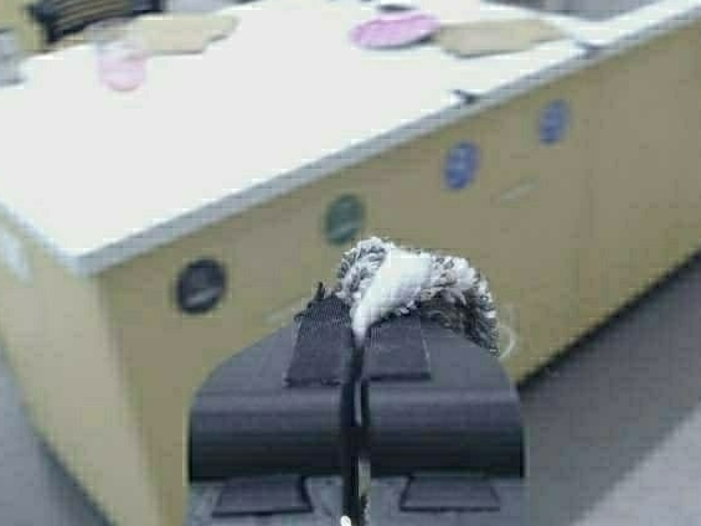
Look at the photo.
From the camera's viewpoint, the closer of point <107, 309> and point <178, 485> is point <107, 309>.
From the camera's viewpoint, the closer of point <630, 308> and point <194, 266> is point <194, 266>.
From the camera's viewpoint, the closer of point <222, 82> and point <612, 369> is point <222, 82>.
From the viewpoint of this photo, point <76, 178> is 4 ft away.
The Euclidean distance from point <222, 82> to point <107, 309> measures 2 ft.
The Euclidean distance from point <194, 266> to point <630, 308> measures 5 ft.
